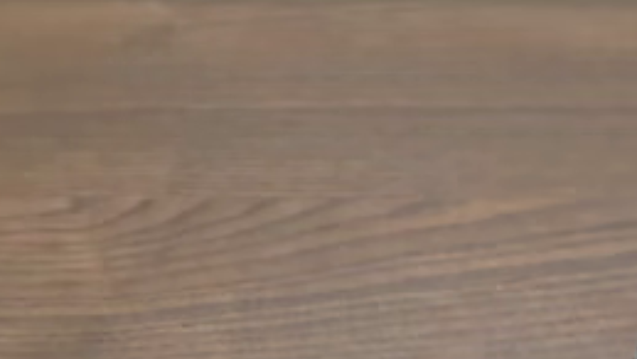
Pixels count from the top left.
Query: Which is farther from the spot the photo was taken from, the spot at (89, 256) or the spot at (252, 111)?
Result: spot at (252, 111)
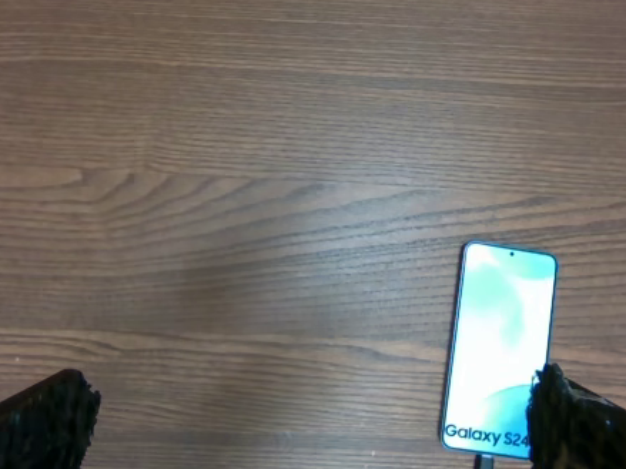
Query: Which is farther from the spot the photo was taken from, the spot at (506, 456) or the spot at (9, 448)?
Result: spot at (506, 456)
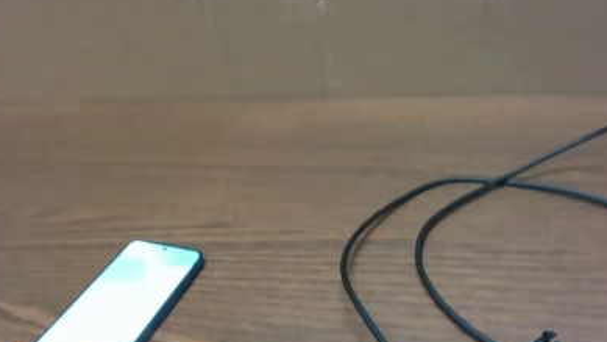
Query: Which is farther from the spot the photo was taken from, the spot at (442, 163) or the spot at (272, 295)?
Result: spot at (442, 163)
